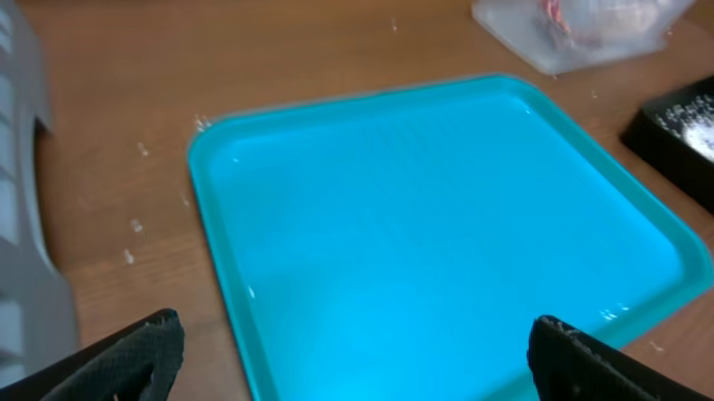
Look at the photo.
[request] distance camera the point at (463, 257)
Round it.
[reply] 0.30 metres
[request] the point at (370, 359) or the point at (568, 203) nearer to camera
[reply] the point at (370, 359)
[request] I'd like to know how much farther the point at (534, 33) is than the point at (426, 155) from where the camera is. Round it.
[reply] 0.20 metres
